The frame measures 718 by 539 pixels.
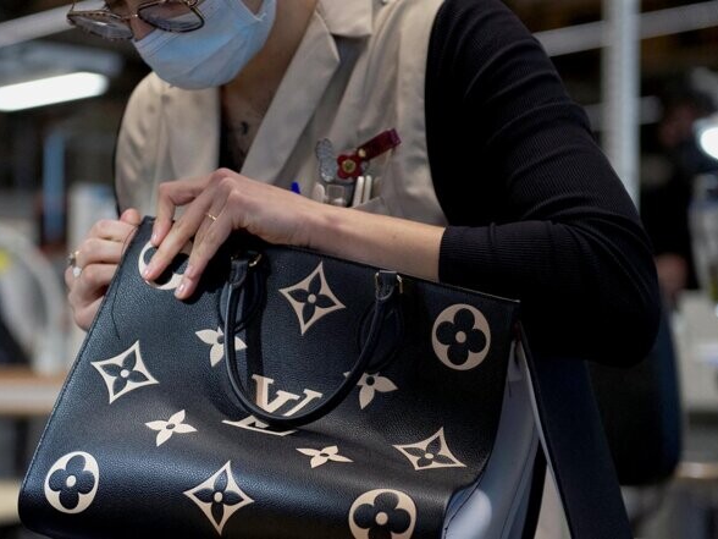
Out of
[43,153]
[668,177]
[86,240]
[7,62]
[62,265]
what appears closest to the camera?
[86,240]

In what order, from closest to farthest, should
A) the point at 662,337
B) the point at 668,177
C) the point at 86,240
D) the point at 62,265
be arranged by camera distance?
the point at 86,240
the point at 662,337
the point at 668,177
the point at 62,265

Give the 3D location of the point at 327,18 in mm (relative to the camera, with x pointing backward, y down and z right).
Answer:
(-1144, -243, -30)

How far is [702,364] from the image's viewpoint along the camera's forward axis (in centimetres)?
269

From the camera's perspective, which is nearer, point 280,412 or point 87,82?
point 280,412

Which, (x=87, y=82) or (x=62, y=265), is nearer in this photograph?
(x=62, y=265)

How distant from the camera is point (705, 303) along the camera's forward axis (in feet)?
9.09

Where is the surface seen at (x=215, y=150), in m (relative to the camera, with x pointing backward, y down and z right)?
(-1.21, -0.12, -0.15)

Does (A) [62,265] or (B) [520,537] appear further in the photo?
(A) [62,265]

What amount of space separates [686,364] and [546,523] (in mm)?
1767

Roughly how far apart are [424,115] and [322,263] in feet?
0.65

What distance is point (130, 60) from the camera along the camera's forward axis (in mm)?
11671

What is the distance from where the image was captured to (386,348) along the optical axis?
906mm

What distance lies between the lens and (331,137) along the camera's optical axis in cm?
111

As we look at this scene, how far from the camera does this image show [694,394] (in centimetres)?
269

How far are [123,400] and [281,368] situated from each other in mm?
129

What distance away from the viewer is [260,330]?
0.94m

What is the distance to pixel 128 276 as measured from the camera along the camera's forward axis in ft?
3.26

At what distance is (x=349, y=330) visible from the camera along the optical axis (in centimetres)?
92

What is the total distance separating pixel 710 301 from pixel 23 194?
36.1ft

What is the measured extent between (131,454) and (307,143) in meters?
0.37

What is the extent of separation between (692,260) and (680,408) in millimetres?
2766

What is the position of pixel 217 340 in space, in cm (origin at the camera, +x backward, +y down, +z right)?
(-95, 6, -11)
